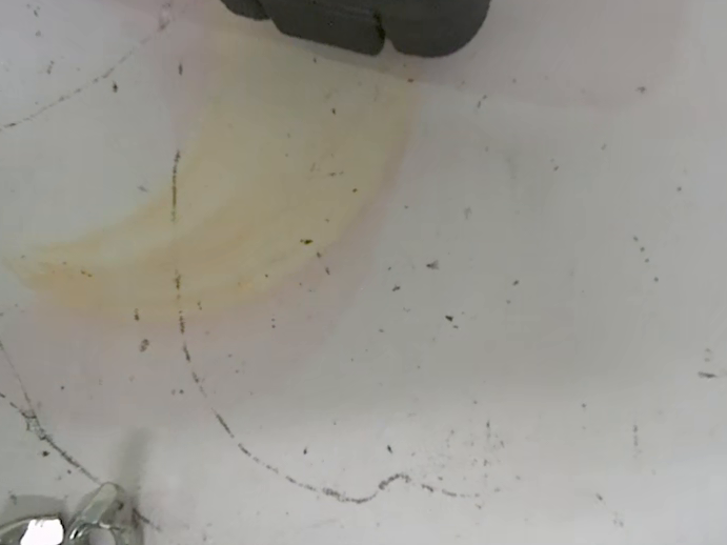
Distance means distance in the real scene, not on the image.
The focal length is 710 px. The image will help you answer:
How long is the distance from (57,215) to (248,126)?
60 mm

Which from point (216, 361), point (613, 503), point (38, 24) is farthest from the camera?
point (38, 24)

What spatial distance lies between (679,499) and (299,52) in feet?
0.483

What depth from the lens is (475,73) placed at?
7.49 inches

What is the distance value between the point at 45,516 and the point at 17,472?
15 millimetres

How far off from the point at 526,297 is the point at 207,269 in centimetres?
8.6

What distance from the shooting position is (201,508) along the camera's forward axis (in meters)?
0.188

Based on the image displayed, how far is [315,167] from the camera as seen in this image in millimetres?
195

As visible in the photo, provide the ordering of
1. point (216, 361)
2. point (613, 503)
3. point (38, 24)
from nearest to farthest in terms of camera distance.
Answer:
1. point (613, 503)
2. point (216, 361)
3. point (38, 24)

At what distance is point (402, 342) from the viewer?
0.605 ft

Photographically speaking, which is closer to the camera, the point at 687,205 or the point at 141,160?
the point at 687,205

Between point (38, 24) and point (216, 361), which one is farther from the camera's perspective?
point (38, 24)

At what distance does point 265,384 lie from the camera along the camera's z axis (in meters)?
0.190

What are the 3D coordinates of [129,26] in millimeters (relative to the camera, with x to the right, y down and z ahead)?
(-66, -65, 211)

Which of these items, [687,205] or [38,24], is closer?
[687,205]

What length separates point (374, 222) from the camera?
190 mm

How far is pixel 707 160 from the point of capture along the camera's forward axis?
0.176m

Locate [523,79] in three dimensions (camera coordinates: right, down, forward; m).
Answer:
(0.043, -0.047, 0.188)

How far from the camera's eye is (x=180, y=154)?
20.3 centimetres

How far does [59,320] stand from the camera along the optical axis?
0.667 feet

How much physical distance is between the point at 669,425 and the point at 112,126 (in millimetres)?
168

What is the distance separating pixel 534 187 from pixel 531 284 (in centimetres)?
2.4

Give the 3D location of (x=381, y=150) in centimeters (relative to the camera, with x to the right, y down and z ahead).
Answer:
(0.5, -3.0, 19.2)
